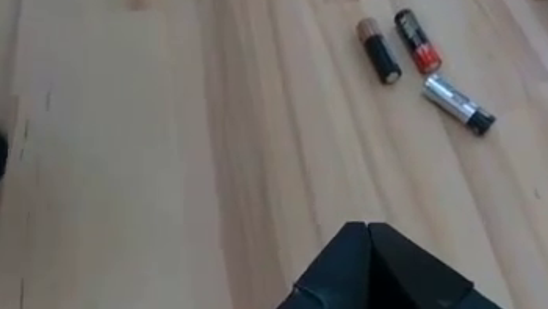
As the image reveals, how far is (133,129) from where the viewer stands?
0.984ft

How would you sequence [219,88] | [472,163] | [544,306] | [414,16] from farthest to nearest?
[414,16] → [219,88] → [472,163] → [544,306]

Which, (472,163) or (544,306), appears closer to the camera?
(544,306)

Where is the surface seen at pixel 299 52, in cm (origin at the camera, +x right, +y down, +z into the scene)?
(1.8, -6.7, 33.8)

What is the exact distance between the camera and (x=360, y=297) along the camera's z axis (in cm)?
7.1

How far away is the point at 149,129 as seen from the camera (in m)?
0.300

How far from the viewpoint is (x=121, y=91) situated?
12.36 inches

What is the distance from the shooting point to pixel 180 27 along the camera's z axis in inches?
13.58

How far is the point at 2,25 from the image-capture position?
13.30 inches

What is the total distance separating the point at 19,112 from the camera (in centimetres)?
30.3

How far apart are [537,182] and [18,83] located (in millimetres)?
315

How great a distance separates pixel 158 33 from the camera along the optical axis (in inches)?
13.40

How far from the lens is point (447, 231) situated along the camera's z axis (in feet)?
0.896

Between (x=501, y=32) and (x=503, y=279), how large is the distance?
189 millimetres

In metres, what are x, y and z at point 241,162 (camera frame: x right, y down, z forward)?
(-0.018, 0.004, 0.291)

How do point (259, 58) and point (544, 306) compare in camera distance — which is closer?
point (544, 306)

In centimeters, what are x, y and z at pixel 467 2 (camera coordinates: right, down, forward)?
(14.5, -11.4, 37.2)

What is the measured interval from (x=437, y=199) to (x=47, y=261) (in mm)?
207

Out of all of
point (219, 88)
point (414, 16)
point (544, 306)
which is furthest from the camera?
point (414, 16)

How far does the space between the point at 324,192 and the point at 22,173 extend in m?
0.163

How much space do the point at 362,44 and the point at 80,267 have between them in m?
0.219

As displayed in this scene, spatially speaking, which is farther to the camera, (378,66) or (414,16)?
(414,16)

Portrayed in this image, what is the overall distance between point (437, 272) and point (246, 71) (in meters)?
0.261
